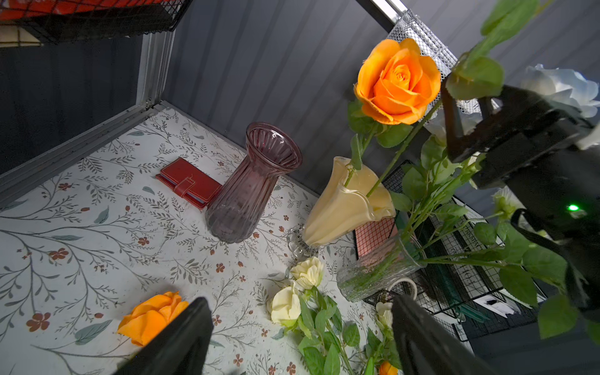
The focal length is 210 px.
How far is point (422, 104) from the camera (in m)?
0.20
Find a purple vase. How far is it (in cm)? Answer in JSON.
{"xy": [234, 212], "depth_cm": 36.5}
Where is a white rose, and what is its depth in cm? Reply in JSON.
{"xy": [307, 272], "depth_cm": 42.3}
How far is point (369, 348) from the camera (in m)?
0.44
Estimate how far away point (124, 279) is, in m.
0.29
